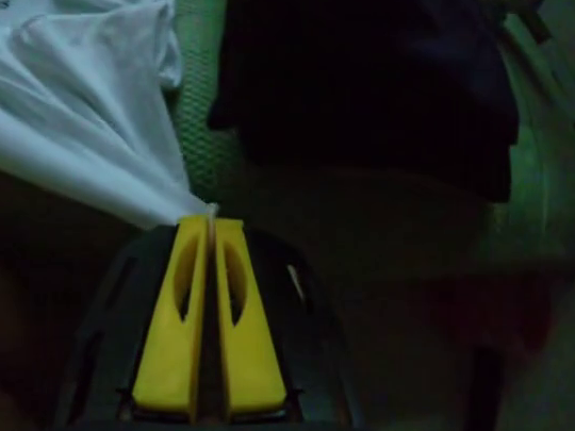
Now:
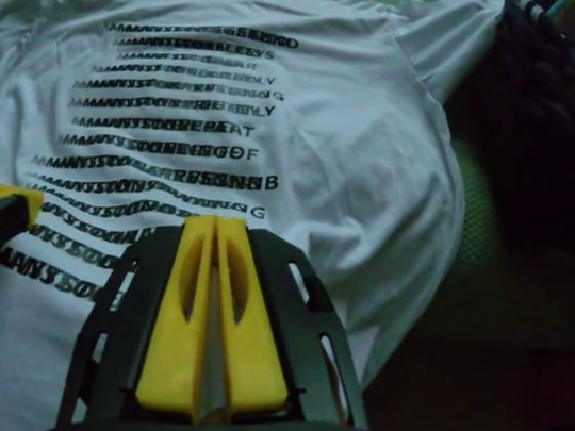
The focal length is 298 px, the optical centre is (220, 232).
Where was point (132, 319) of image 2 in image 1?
on the gripper
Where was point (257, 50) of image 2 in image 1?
out of view
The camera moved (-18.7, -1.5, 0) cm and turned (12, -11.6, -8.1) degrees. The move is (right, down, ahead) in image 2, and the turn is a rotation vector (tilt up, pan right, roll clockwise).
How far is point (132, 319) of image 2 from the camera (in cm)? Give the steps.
Same point in image 1: it moves with the camera, so can't triangulate
Depth ~ 7.5 cm
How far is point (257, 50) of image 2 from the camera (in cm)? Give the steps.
Same point in image 1: out of view, so can't triangulate
Depth ~ 28.7 cm
